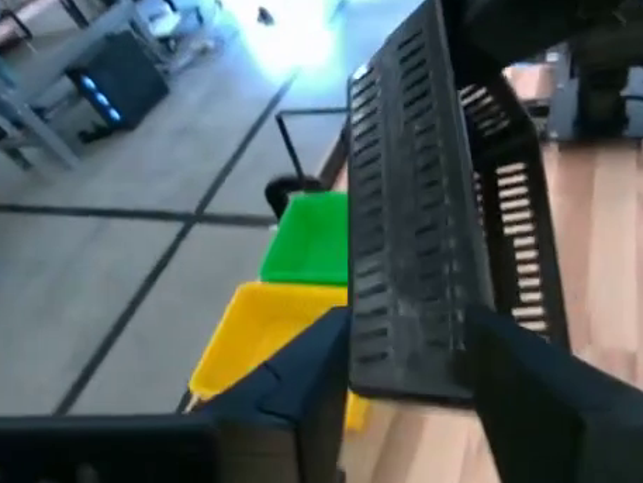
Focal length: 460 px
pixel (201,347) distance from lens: 1.76 meters
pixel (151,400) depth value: 1.68 meters
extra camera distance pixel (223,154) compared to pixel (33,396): 0.74 meters
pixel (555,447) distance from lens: 0.06 meters
